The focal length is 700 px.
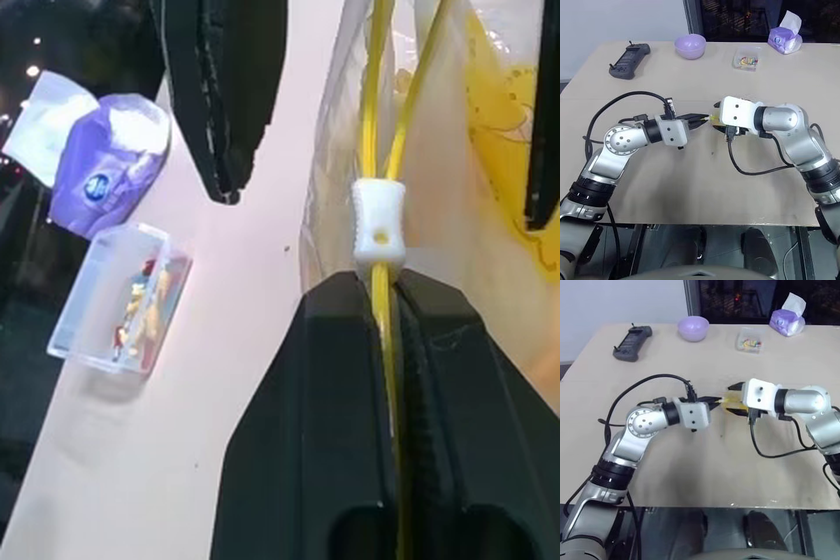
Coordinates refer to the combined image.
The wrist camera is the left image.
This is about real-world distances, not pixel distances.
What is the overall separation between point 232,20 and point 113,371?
38.6cm

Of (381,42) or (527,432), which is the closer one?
(527,432)

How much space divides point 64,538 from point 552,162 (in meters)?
0.42

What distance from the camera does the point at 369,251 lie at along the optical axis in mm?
90

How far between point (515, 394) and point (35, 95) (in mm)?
664

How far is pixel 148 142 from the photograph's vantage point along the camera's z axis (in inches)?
24.20

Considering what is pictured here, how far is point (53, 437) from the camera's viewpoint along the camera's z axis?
21.53 inches

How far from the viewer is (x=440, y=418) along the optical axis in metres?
0.07

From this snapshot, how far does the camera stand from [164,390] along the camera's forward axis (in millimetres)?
418

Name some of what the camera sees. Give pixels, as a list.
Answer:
- clear plastic bag (448, 216)

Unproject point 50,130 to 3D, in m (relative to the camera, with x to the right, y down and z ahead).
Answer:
(-0.218, -0.142, 0.659)

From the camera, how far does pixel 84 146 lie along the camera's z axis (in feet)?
2.03

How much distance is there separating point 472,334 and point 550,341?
122 millimetres

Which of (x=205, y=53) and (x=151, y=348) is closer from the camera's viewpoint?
(x=205, y=53)

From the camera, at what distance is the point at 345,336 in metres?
0.08

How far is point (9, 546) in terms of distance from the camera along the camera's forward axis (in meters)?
0.54

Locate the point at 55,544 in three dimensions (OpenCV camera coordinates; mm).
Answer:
(-143, 170, 459)

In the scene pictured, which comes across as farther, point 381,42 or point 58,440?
point 58,440
